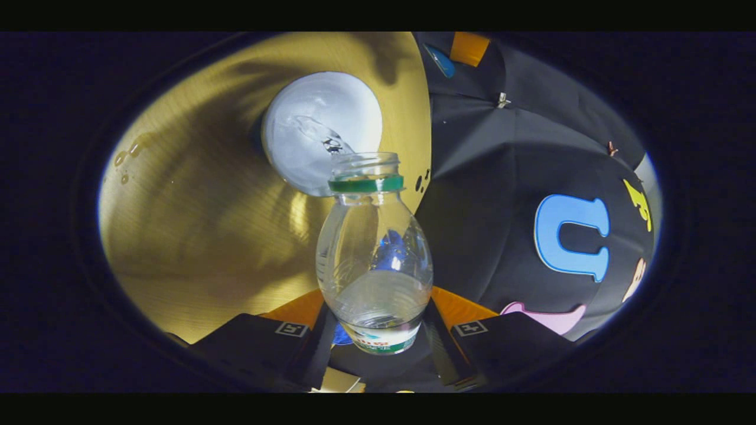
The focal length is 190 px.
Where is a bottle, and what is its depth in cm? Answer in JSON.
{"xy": [374, 263], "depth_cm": 8.4}
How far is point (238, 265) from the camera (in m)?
0.102
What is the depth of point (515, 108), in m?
0.371
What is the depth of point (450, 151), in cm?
54.1
